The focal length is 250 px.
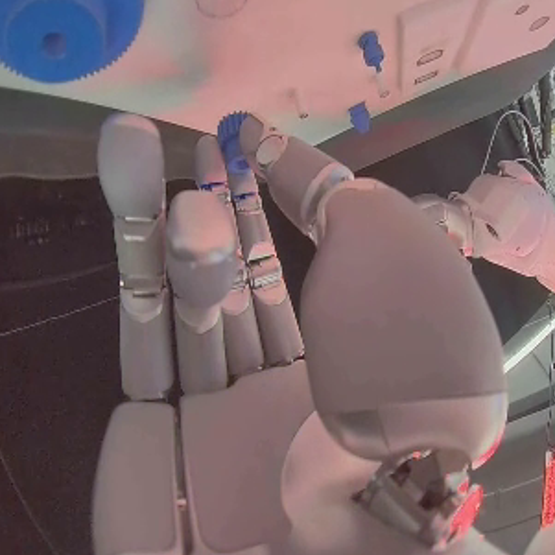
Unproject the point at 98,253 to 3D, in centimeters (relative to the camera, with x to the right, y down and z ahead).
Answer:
(-50.2, -3.1, 60.4)

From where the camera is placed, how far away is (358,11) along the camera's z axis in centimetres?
9.6

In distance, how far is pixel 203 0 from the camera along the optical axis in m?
0.072

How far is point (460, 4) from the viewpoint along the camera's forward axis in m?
0.084

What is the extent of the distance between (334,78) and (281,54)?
0.063m

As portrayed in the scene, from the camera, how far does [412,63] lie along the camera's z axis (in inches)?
5.65

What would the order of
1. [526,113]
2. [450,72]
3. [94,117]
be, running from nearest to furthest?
[94,117], [450,72], [526,113]

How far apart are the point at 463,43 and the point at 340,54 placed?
0.380 ft

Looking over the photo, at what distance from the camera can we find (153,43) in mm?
84

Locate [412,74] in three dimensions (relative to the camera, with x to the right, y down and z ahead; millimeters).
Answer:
(115, -137, 161)

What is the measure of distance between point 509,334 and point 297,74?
166.4 centimetres

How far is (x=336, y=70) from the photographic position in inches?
5.94

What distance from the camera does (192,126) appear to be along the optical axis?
17.2 centimetres

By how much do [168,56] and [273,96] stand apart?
0.090 metres

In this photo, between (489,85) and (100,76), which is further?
(489,85)

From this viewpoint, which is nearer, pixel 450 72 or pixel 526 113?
pixel 450 72

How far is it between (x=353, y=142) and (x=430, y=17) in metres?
0.265

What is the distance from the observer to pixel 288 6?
8.6cm

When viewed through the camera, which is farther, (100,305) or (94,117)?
(100,305)

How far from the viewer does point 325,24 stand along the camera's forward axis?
0.103 m

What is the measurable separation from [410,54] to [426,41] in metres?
0.016

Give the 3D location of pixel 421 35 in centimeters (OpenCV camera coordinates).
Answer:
(9.4, -12.6, 11.2)

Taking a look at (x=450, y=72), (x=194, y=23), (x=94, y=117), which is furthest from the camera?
(x=450, y=72)
